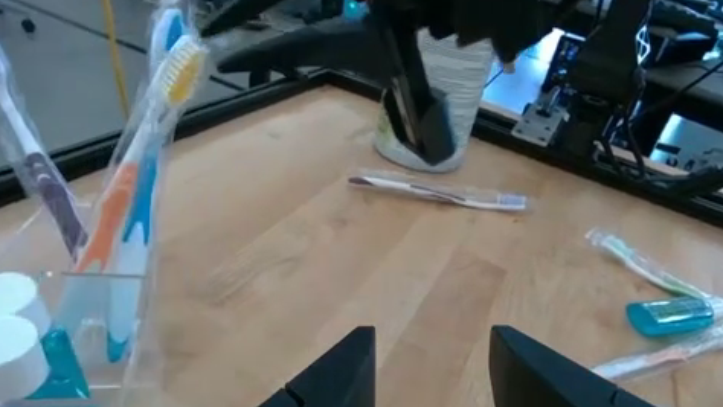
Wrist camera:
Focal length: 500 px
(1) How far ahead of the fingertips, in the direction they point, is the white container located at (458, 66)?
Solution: about 16.8 inches
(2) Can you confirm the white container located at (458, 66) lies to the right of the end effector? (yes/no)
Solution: yes
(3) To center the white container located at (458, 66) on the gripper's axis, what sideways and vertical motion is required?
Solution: 2.4 inches right, 2.6 inches up
